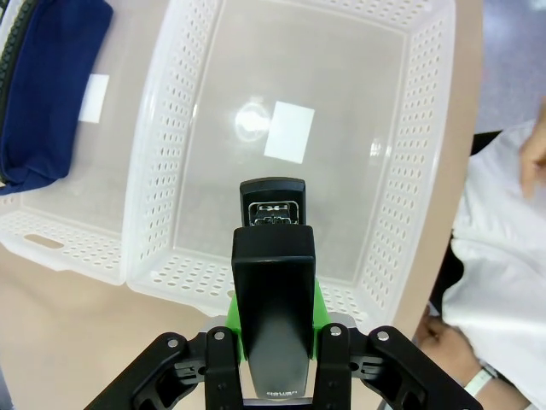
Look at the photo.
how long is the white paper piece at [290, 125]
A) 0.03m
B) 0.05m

B) 0.05m

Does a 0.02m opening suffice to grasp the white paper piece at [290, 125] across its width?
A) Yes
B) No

B) No

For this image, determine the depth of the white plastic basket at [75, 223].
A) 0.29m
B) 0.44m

A) 0.29m

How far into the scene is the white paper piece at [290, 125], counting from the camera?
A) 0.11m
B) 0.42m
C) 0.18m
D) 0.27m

D) 0.27m

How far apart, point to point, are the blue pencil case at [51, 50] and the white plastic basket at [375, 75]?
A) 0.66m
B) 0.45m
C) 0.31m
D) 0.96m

C) 0.31m

